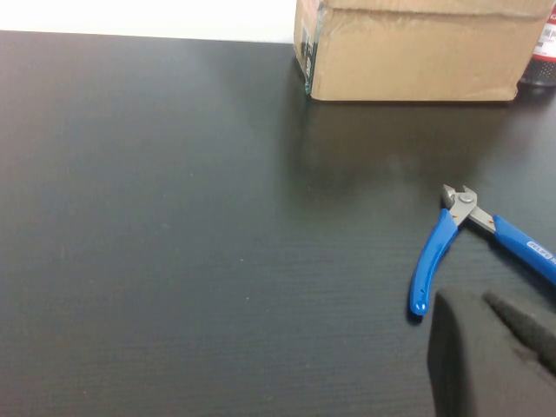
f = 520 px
Operator: Depth reading at point column 148, row 29?
1) 58.9 cm 2) 102.2 cm 3) 33.9 cm
Robot: 1
Operator: How far does the camera sit from point column 402, row 34?
1) 71.3 cm 2) 44.2 cm 3) 27.4 cm
Robot: 2
Operator: What's the z-distance of point column 137, row 301 from the camera?
1) 28.3 cm 2) 16.5 cm
Robot: 1
Operator: Point column 236, row 282 — depth?
1) 29.7 cm 2) 14.5 cm
Robot: 1
Operator: What is the distance between the camera and point column 346, row 137?
1) 62.3 cm 2) 42.9 cm
Robot: 2
